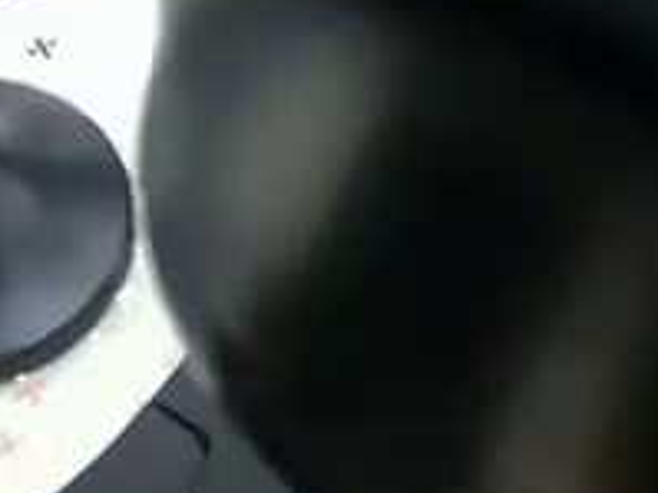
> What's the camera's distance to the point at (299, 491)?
6.6 cm
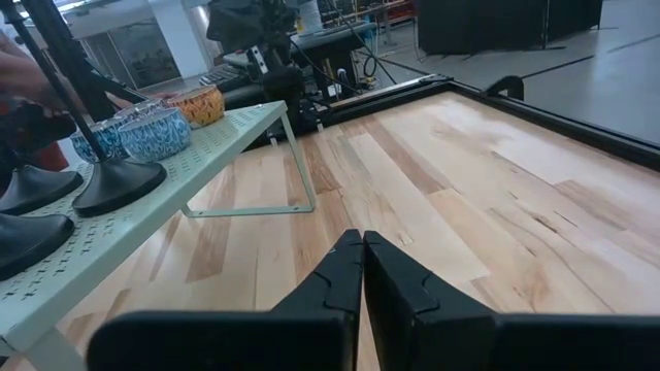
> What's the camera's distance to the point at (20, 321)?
14.7 cm
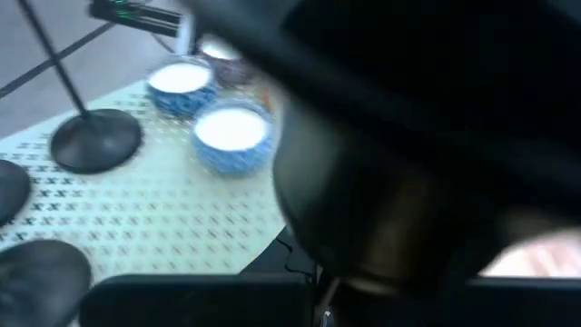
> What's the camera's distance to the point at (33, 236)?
19.4 cm
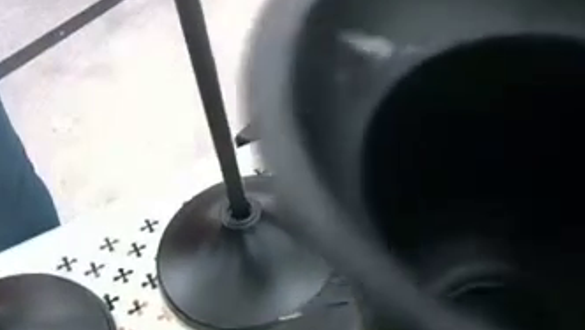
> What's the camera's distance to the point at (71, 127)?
167.9 cm
